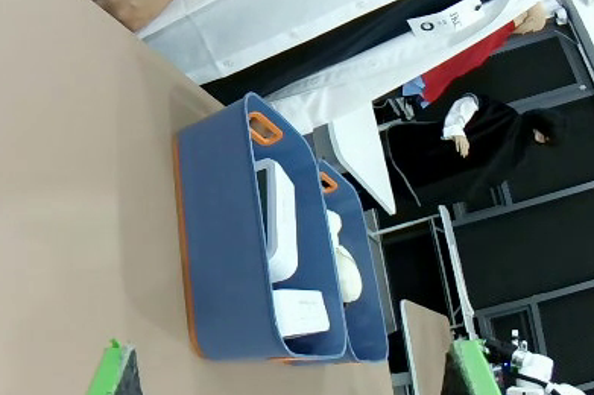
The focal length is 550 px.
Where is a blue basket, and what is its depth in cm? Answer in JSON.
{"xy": [218, 151], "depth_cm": 55.0}
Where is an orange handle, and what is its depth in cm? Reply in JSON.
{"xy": [268, 135], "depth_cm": 67.4}
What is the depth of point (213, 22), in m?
0.657
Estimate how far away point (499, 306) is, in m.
4.673
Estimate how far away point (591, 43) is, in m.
4.423
